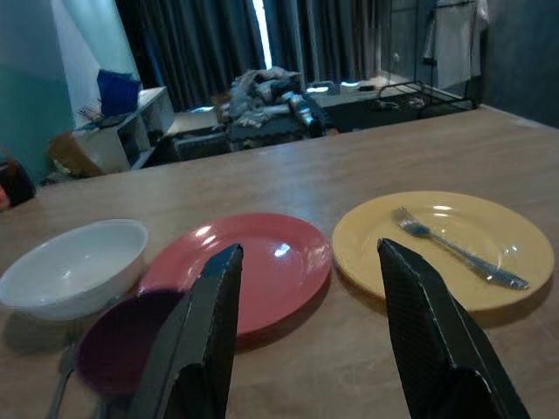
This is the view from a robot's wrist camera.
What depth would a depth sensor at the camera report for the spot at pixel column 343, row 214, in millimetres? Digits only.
466
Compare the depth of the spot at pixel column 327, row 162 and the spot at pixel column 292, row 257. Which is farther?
spot at pixel column 327, row 162
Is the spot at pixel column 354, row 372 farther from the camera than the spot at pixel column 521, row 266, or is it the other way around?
spot at pixel column 521, row 266
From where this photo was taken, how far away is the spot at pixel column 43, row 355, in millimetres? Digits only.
340
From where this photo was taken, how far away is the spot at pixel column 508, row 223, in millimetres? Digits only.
369
